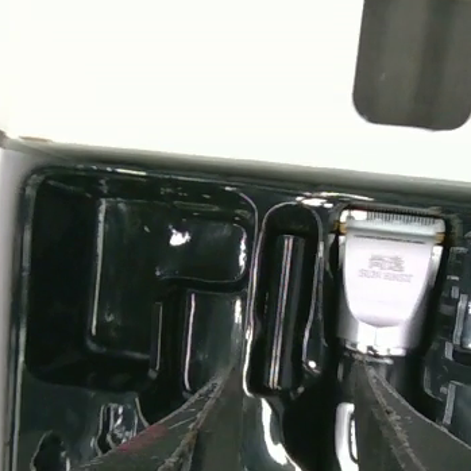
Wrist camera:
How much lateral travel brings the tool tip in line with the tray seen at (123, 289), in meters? 0.093 left
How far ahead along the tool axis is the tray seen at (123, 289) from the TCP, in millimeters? 101
